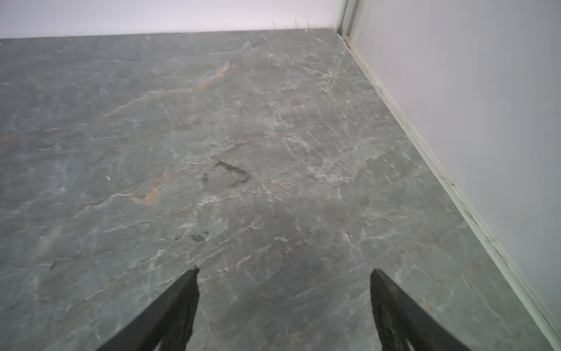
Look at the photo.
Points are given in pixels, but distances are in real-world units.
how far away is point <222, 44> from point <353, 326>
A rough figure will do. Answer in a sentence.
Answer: The distance of point <353, 326> from point <222, 44> is about 40 cm.
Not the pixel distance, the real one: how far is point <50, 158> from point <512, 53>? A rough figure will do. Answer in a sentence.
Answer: Going straight from point <50, 158> to point <512, 53> covers 49 cm.
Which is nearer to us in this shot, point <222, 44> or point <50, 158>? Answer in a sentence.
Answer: Comparing how far point <222, 44> and point <50, 158> are from the camera, the nearer is point <50, 158>.
